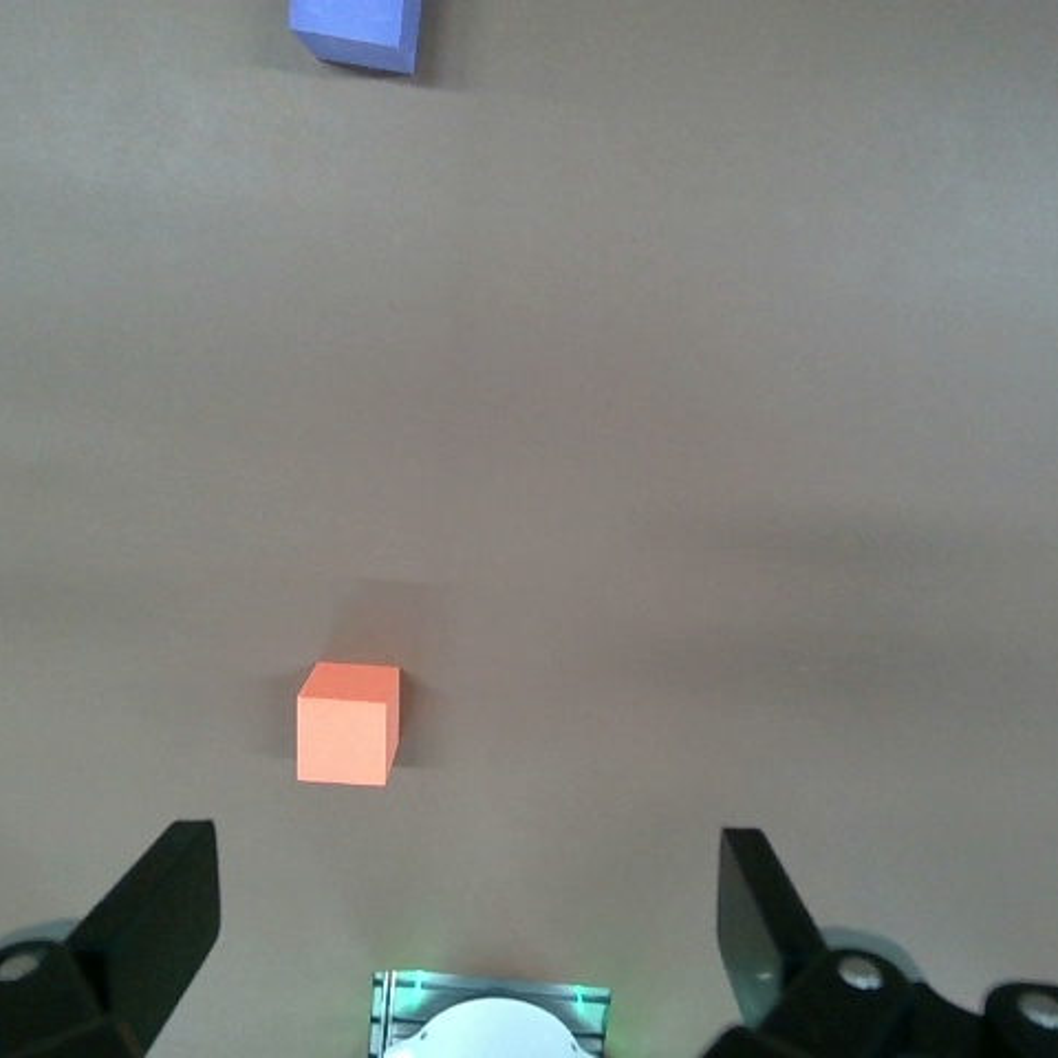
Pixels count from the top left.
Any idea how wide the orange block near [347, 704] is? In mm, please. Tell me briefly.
Width-wise, the orange block near [347, 704] comes in at 66 millimeters.
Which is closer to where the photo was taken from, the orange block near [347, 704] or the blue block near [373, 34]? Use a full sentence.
Of the orange block near [347, 704] and the blue block near [373, 34], nearest the camera position is the blue block.
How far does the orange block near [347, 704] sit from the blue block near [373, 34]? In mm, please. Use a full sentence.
The distance of the blue block near [373, 34] from the orange block near [347, 704] is about 397 millimeters.
